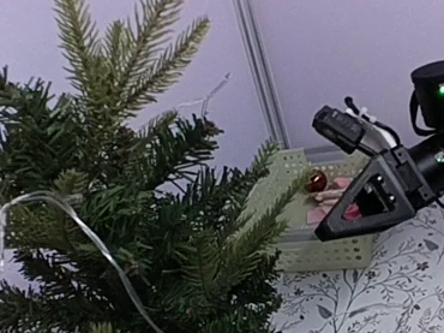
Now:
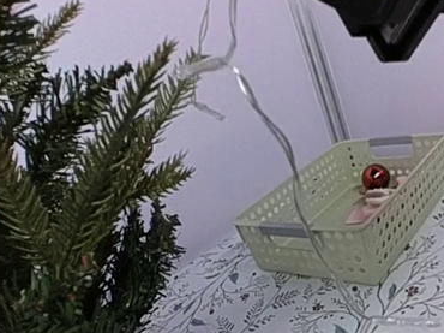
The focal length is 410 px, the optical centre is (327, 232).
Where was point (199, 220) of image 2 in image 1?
hidden
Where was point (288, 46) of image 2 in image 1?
[236, 56]
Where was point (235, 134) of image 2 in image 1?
hidden
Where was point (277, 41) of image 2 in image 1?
[227, 52]
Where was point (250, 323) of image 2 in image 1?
hidden
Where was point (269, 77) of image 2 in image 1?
[220, 86]
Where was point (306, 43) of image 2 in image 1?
[251, 53]
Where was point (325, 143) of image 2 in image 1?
hidden
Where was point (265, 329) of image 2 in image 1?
hidden
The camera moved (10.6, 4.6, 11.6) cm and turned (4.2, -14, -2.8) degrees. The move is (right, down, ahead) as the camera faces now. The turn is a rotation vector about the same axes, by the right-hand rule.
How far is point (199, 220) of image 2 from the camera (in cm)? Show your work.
Same point in image 1: hidden, so can't triangulate
Estimated depth ≈ 69.4 cm
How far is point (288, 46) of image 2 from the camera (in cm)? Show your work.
Same point in image 1: (236, 56)
Lens distortion: too large to triangulate
Estimated depth ≈ 77.0 cm
